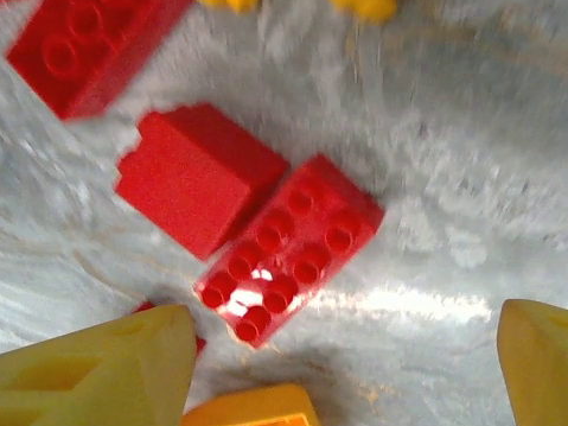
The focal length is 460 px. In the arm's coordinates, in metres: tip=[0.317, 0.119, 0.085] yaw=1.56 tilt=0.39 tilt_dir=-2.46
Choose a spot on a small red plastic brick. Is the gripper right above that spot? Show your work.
Small red plastic brick: pixel (320, 220)
Going straight down, the gripper lands at: (396, 224)
Error right in the picture ≈ -0.021 m
Error up in the picture ≈ 0.007 m
Picture right, in the arm's axes = (cos(yaw), sin(yaw)) = (cos(1.56), sin(1.56)) = (0.011, 1.000)
Picture up, in the arm's axes = (-sin(yaw), cos(yaw)) = (-1.000, 0.011)
Move = error right × picture right + error up × picture up = -0.021 × (0.011, 1.000) + 0.007 × (-1.000, 0.011) = (-0.007, -0.021) m
New position = tip + move = (0.317, 0.119) + (-0.007, -0.021) = (0.310, 0.098) m
Distance to move = √((-0.007)² + (-0.021)²) = 0.022 m
Lined up (within 0.02 m)? 0.022 ≥ 0.02, so no
